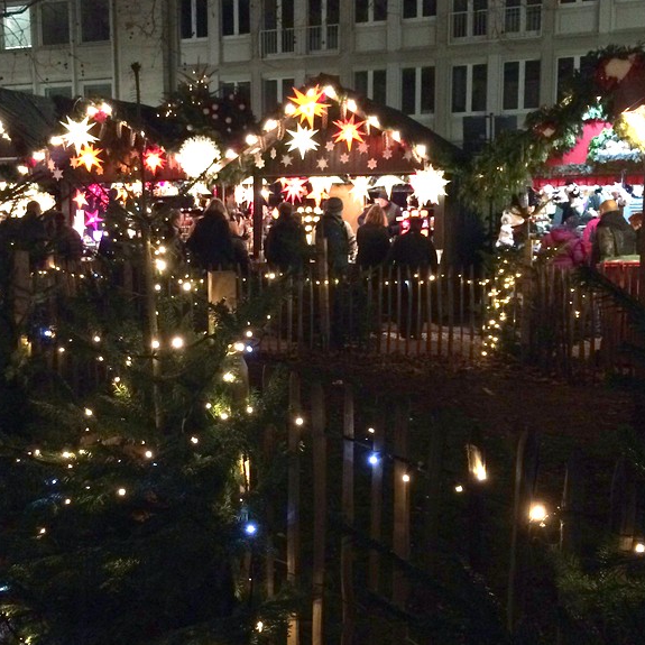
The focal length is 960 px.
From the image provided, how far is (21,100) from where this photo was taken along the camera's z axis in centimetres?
1651

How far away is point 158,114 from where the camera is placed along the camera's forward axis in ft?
53.4

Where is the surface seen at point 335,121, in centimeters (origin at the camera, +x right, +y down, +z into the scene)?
(21, -325, 1579)

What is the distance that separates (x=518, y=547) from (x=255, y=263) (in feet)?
43.1

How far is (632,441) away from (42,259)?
18.0ft

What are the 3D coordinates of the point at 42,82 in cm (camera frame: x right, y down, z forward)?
(-1281, -1096, 4397)

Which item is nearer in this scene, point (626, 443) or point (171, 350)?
point (626, 443)

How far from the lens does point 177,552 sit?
362cm

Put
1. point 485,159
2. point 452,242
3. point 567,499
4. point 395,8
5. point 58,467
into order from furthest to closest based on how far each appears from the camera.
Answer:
point 395,8 > point 452,242 > point 485,159 > point 58,467 > point 567,499

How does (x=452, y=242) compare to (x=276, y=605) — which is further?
(x=452, y=242)

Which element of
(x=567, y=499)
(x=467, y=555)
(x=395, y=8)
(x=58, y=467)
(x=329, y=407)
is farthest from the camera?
(x=395, y=8)

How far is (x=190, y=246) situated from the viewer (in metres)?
13.6

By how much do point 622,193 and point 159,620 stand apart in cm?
1595

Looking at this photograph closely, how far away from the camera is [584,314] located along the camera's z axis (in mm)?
10801

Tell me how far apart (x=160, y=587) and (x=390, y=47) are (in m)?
38.1

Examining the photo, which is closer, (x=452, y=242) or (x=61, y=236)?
(x=61, y=236)

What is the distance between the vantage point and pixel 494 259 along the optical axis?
11700 mm

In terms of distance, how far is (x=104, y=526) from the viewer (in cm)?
383

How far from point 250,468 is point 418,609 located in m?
0.96

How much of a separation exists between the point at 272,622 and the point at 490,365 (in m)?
8.46

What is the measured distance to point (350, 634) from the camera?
3.40m

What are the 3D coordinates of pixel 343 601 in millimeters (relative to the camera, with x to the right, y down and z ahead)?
(76, 989, 3375)

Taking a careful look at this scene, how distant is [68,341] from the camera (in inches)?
168
